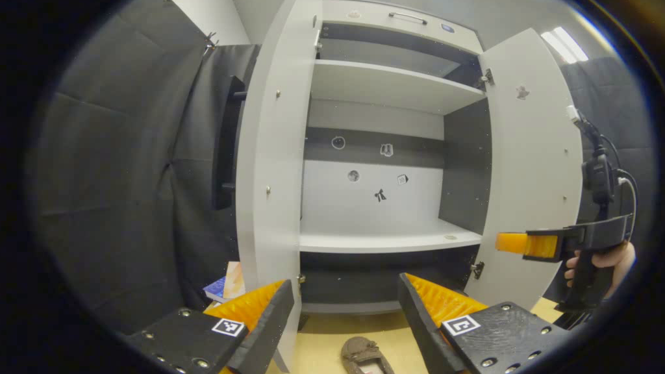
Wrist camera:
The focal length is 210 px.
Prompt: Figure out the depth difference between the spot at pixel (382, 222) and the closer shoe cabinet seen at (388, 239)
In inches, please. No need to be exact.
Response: Approximately 8 inches

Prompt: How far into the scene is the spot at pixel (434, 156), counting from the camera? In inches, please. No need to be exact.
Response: Approximately 25 inches

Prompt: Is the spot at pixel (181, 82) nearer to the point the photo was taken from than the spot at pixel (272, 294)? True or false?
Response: False

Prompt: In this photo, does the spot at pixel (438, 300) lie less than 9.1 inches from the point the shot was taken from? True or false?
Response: True

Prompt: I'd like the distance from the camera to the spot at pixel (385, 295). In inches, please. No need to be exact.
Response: Approximately 20 inches

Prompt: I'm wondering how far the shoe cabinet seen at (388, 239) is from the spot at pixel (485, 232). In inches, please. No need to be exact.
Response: Approximately 11 inches

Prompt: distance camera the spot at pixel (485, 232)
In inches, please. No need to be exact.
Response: Approximately 16 inches

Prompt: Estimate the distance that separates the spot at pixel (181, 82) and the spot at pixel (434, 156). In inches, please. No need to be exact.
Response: Approximately 51 inches

